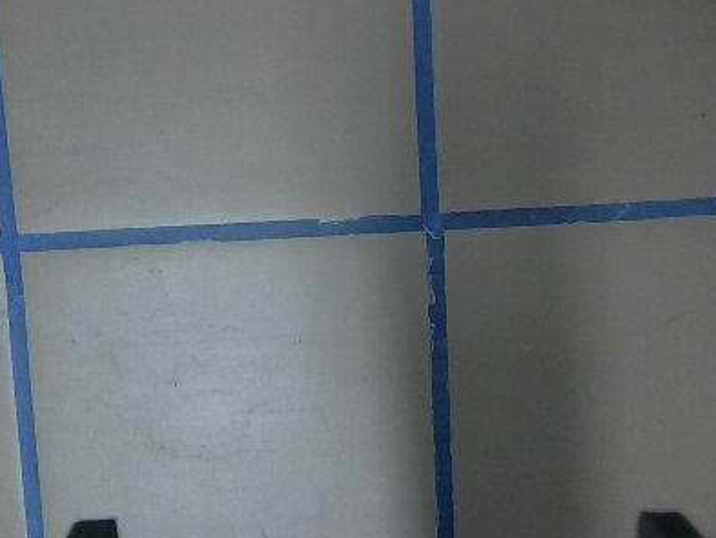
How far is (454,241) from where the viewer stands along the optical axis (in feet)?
1.564

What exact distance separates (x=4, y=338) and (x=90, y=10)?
7.58 inches

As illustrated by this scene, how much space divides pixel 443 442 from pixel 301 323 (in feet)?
0.351

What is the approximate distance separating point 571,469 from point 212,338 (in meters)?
0.219

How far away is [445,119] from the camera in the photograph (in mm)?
466

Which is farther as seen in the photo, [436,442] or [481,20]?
[436,442]

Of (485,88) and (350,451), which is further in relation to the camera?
(350,451)

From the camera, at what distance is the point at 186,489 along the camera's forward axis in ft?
1.625

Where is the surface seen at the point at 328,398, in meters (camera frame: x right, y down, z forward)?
(-0.017, 0.074, 0.489)

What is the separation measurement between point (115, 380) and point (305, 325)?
114 millimetres

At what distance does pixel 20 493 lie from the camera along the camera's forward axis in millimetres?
493

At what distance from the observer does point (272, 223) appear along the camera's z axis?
0.472 m

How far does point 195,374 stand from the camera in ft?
1.590

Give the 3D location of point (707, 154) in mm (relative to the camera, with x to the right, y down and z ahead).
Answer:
(191, -63, 473)

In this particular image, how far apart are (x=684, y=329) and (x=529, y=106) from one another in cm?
15.3

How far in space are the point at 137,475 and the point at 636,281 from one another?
306 millimetres

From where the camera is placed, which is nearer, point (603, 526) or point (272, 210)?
point (272, 210)

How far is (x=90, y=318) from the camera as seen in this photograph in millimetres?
478

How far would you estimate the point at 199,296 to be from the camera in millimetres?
477

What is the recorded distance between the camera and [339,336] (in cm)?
48.3

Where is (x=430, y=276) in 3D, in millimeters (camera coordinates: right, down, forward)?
(41, 4, 480)
